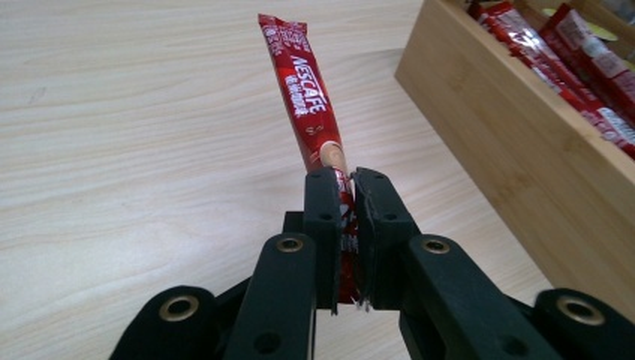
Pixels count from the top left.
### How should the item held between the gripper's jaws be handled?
It should be held with a gentle grip so that its thin packaging does not tear or burst.

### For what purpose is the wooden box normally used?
It is normally used for storing and organising small items.

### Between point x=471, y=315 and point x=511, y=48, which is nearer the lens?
point x=471, y=315

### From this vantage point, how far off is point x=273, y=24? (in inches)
6.3

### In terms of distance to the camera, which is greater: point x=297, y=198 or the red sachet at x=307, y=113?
point x=297, y=198

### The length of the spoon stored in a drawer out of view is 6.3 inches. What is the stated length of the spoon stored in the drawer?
The stated length of the spoon is 6.3 inches.

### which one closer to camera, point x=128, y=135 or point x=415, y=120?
point x=128, y=135

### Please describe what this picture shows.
A black two-jawed gripper holds a slim red Nescafé sachet above a light wood-grain surface, beside a wooden box containing more red packets.

